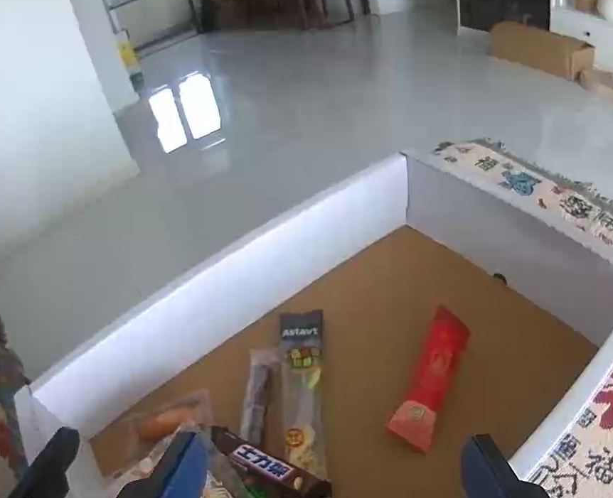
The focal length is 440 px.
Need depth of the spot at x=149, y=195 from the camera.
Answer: 188.7 cm.
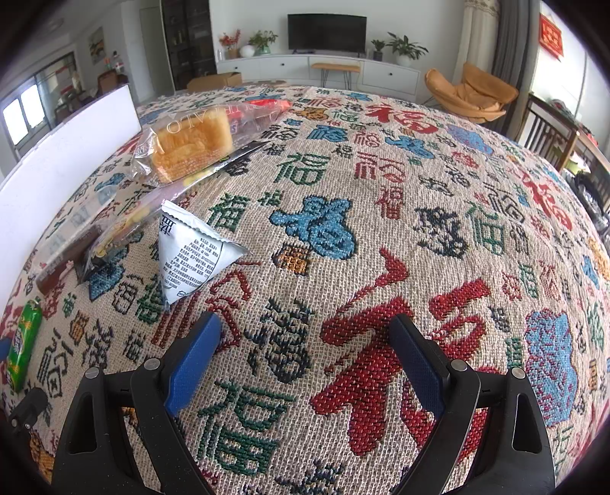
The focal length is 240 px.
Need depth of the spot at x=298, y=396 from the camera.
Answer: 9.3 cm.
